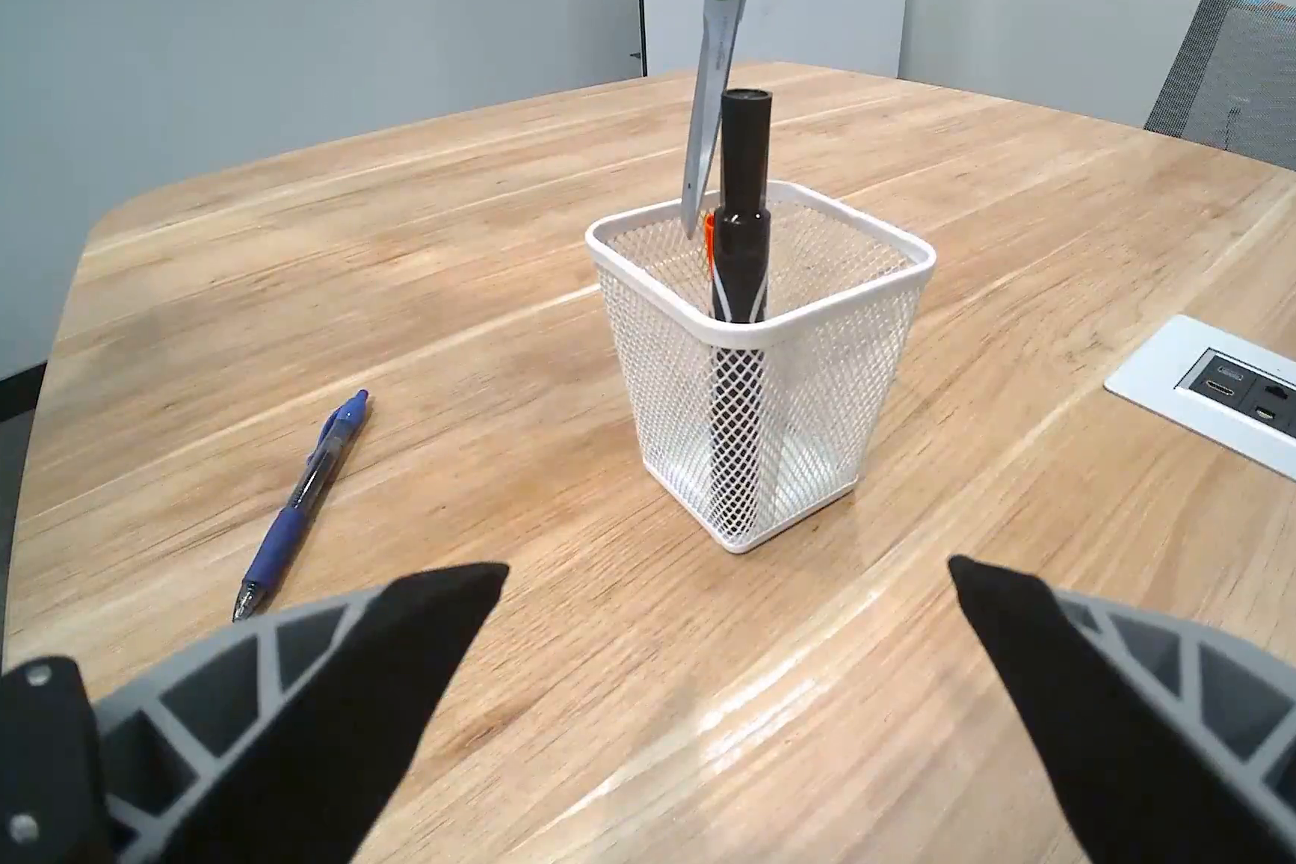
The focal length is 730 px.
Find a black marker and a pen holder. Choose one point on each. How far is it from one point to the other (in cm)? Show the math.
Black marker: pixel (738, 267), depth ~ 22.3 cm
Pen holder: pixel (758, 417), depth ~ 23.1 cm
Gap across the image ~ 4.7 cm
Depth gap = 23.1 - 22.3 = 0.8 cm
Distance = sqrt(gap across the image**2 + depth gap**2) = sqrt(4.7**2 + 0.8**2) = 4.8 cm
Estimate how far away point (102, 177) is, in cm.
149.7
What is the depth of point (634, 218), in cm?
27.0
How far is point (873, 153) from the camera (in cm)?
70.4
